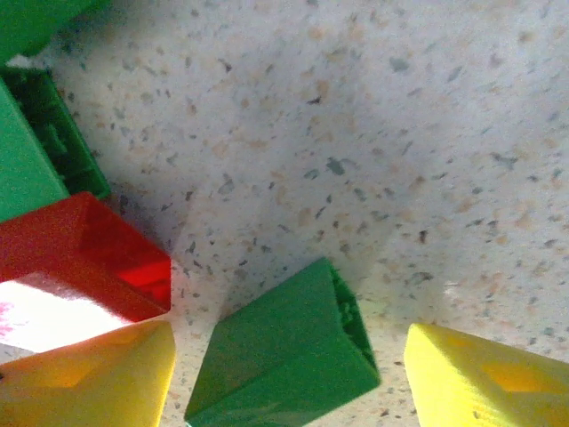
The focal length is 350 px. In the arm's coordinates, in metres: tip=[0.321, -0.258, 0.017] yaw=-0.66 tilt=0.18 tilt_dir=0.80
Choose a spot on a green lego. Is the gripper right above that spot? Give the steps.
Green lego: pixel (284, 356)
Going straight down, the gripper lands at: (289, 340)
Error right in the image ≈ -0.002 m
Error up in the image ≈ 0.014 m (measured parallel to the ground, though from here the point appears below the landing spot)
Image right, in the arm's axes = (cos(yaw), sin(yaw)) = (cos(-0.66), sin(-0.66)) = (0.790, -0.613)
Image up, in the arm's axes = (-sin(yaw), cos(yaw)) = (0.613, 0.790)
Move = error right * image right + error up * image up = -0.002 * (0.790, -0.613) + 0.014 * (0.613, 0.790) = (0.007, 0.012) m
Goal = tip + move = (0.321, -0.258) + (0.007, 0.012) = (0.328, -0.246) m
Length of the move = sqrt(0.007^2 + 0.012^2) = 0.014 m
Lined up (within 0.02 m)? 0.014 < 0.02, so yes
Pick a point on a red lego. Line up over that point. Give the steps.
Red lego: pixel (84, 253)
Going straight down, the gripper lands at: (289, 340)
Error right in the image ≈ -0.038 m
Error up in the image ≈ 0.034 m
Image right, in the arm's axes = (cos(yaw), sin(yaw)) = (cos(-0.66), sin(-0.66)) = (0.790, -0.613)
Image up, in the arm's axes = (-sin(yaw), cos(yaw)) = (0.613, 0.790)
Move = error right * image right + error up * image up = -0.038 * (0.790, -0.613) + 0.034 * (0.613, 0.790) = (-0.009, 0.050) m
Goal = tip + move = (0.321, -0.258) + (-0.009, 0.050) = (0.312, -0.208) m
Length of the move = sqrt((-0.009)^2 + 0.050^2) = 0.051 m
Already lined up (within 0.02 m)? 0.051 >= 0.02, so no
